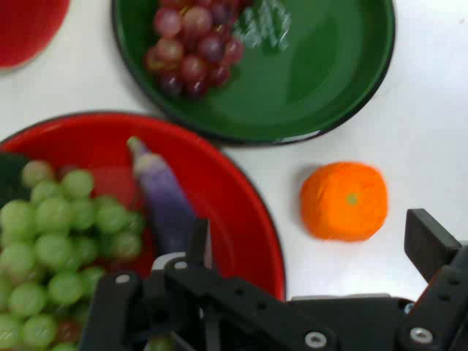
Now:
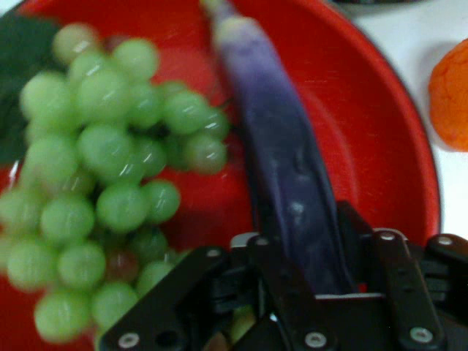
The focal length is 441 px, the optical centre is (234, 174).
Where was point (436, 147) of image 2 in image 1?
[307, 235]
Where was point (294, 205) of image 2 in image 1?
hidden
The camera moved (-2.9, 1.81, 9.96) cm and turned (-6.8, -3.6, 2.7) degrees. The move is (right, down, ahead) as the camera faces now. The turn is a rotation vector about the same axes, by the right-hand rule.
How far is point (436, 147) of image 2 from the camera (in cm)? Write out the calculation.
In image 1: (307, 235)
Lens distortion: small
With the camera's turn undone = (307, 235) rotated by (6.8, 3.6, -2.7) degrees = (337, 179)
Shift in x = 337 − 436 = -99 px
Pixels from centre = 337 − 234 = 103 px
Depth = (focal length × move right − pixels from centre × move ahead) ÷ shift = (441 × (-2.9) − 103 × 9.96) ÷ (-99) = (-1278.9 − 1025.88) ÷ (-99) = -2304.78 ÷ (-99) = 23.3 cm
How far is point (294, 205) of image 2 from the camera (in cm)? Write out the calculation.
In image 1: hidden, so can't triangulate
Depth ≈ 17.7 cm
